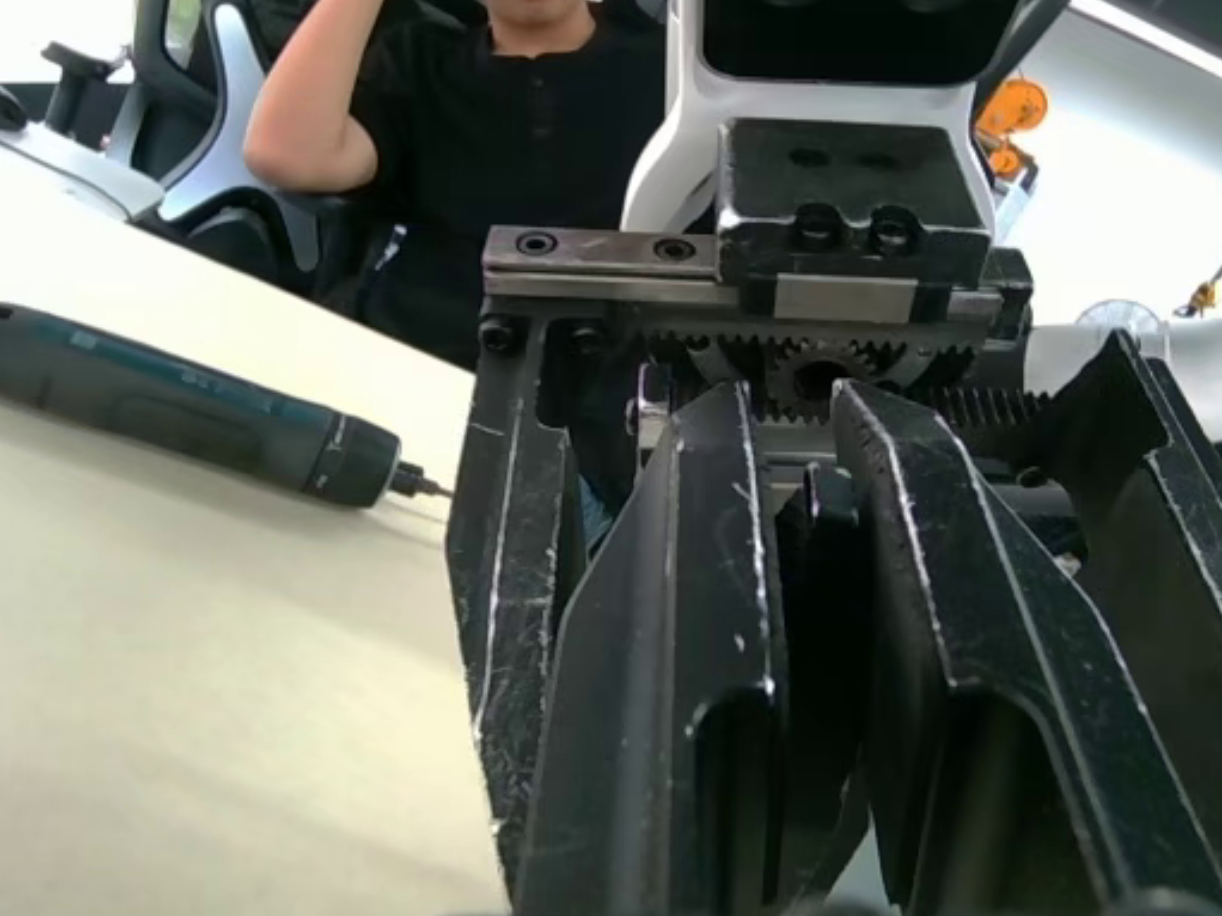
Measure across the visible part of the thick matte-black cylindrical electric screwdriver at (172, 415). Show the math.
Actual span ≈ 3.7 cm
Endpoints: (162, 447), (189, 363)
Apparent span = √((189 − 162)² + (447 − 363)²) = 88 px
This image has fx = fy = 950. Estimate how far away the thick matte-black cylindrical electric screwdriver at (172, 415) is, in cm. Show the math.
Distance = focal length × actual span ÷ apparent span = 950 × 3.7 ÷ 88 = 39.9 cm
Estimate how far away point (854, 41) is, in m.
0.124
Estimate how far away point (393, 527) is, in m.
0.431
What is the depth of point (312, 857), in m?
0.262
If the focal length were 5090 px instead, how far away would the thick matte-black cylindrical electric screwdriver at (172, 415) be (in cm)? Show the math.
Distance = focal length × actual span ÷ apparent span = 5090 × 3.7 ÷ 88 = 214.0 cm
